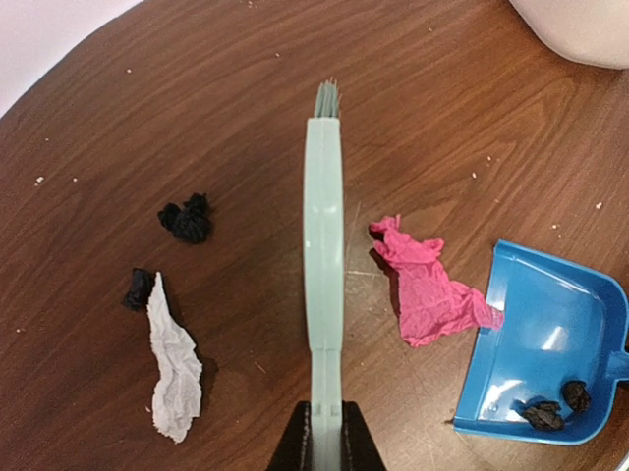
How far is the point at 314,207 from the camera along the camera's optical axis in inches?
3.24

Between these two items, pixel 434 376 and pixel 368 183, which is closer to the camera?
pixel 434 376

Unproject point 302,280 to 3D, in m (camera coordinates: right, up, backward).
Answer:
(-0.013, -0.021, -0.204)

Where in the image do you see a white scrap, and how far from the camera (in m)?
(175, 363), 0.180 m

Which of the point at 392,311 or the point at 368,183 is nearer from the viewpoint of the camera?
the point at 392,311

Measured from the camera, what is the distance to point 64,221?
0.221 meters

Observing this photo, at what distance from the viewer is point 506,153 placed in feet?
0.735

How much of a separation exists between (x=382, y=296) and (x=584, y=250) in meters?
0.169

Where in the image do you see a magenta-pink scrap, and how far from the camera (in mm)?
(428, 285), 184 mm

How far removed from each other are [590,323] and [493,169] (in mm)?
137

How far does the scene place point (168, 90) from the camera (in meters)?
0.249

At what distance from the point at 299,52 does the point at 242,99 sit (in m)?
0.069

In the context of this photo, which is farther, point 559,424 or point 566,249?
point 566,249

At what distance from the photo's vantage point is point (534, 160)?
22.2cm

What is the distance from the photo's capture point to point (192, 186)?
0.731 ft

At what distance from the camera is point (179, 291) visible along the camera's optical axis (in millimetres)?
204

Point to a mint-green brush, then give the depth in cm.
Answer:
[324,245], 8.1 cm

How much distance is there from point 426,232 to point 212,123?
0.178 meters

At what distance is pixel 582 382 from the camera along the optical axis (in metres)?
0.166

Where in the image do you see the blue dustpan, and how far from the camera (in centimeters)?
[541,363], 17.8 centimeters

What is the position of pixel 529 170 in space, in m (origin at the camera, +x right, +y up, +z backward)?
(0.161, 0.059, -0.220)
